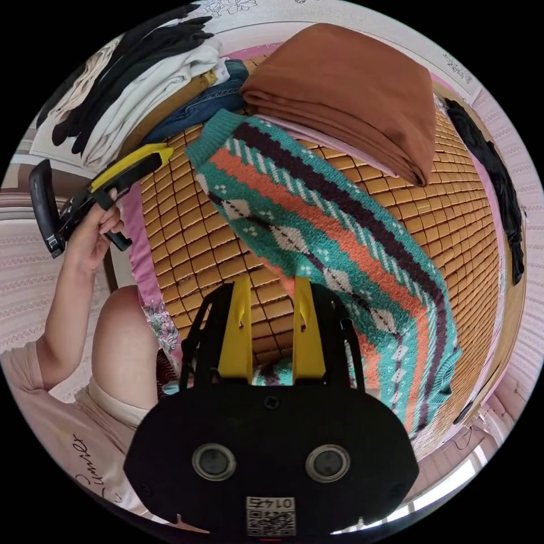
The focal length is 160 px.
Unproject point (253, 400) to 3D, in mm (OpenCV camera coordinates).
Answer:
(-7, 42, 44)

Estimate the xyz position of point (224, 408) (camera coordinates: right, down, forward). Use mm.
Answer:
(-16, 44, 41)

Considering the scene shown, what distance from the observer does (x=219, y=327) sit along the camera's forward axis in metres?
0.079

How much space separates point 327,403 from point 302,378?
17 millimetres

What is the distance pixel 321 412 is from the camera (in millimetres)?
40

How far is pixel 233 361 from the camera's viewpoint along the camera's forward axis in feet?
0.209

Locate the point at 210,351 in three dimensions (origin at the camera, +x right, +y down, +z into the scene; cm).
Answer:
(-3.0, 3.5, 6.7)

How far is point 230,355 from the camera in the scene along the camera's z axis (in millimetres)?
67

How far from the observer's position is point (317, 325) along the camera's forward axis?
80 mm

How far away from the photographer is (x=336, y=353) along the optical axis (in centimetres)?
6.6

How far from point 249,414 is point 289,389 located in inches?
0.65

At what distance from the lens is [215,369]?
0.060 meters

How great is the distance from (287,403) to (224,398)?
22mm

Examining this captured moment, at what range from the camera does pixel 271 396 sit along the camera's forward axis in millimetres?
46

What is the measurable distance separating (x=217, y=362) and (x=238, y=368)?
10mm

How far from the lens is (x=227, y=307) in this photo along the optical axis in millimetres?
91
